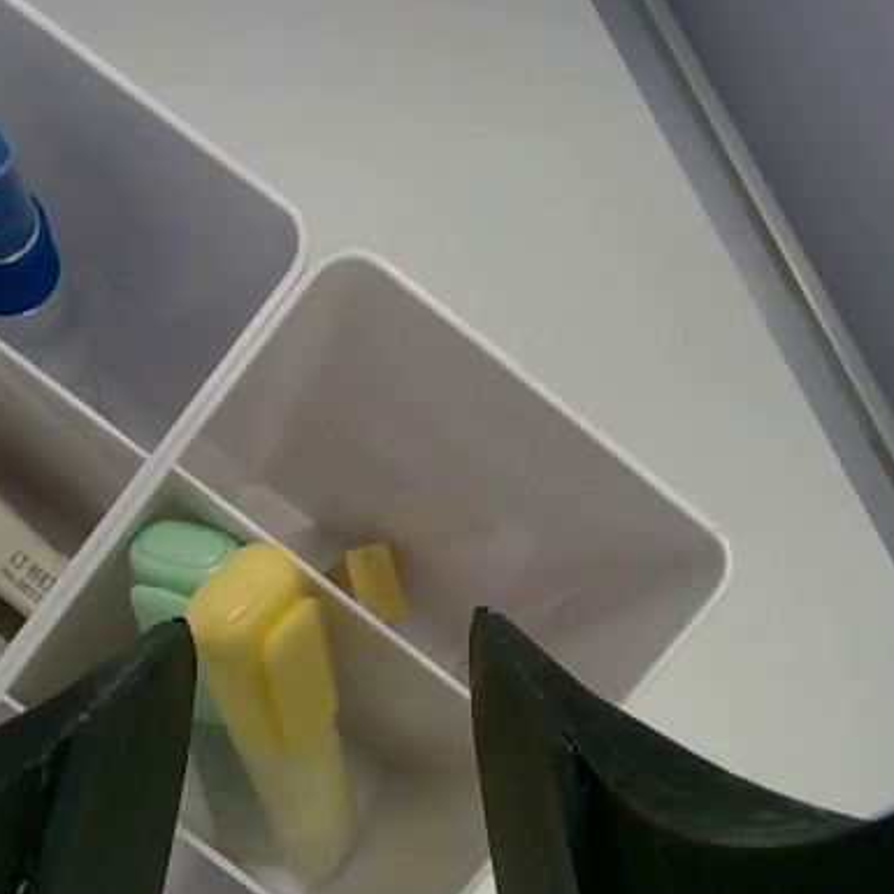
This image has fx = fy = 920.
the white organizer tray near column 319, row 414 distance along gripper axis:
7.7 centimetres
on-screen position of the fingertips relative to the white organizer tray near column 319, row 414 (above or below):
below
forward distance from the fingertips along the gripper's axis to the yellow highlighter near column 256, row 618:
1.4 centimetres
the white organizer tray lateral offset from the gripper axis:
0.5 centimetres left
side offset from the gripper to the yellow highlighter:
1.4 centimetres left
